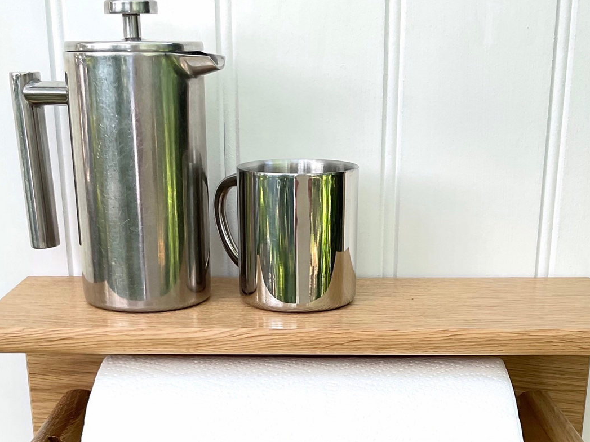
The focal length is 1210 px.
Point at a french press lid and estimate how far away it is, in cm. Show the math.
Location: (133, 32)
Opposite edges: (65, 43), (200, 43)
Span in the image = 200 - 65 = 135 px
True span ≈ 6.9 cm
Depth = focal length * true span / span in the image = 1210 * 6.9 / 135 = 61.8 cm
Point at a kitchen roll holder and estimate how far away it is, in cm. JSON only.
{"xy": [366, 325], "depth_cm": 64.0}
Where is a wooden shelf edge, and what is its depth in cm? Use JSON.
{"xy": [326, 345], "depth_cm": 63.2}
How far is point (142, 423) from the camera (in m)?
0.633
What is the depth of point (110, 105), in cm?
62.7
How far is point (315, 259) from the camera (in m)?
0.647
